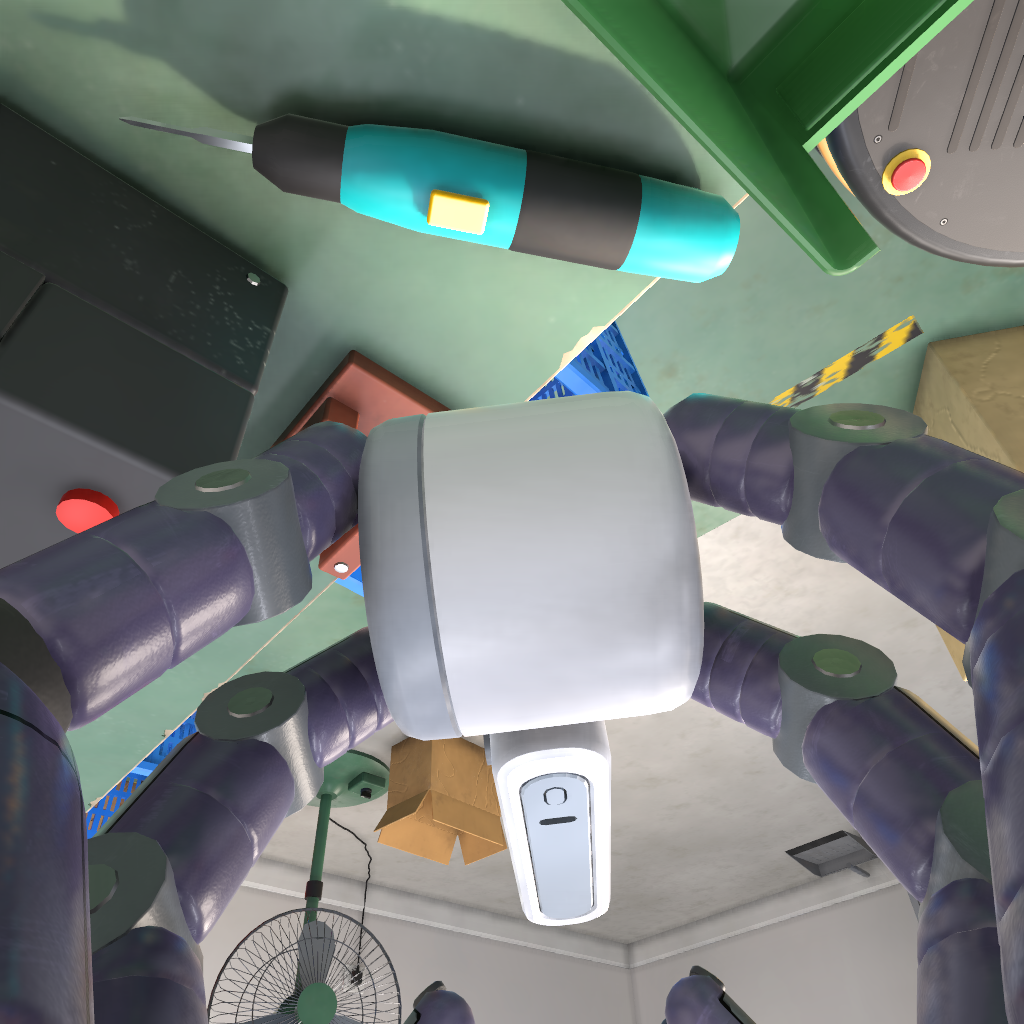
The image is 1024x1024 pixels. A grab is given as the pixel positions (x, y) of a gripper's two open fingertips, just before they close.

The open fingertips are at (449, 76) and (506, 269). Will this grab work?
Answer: Yes

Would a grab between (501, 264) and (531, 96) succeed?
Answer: Yes

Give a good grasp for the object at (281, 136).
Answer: [[436, 241], [458, 93]]

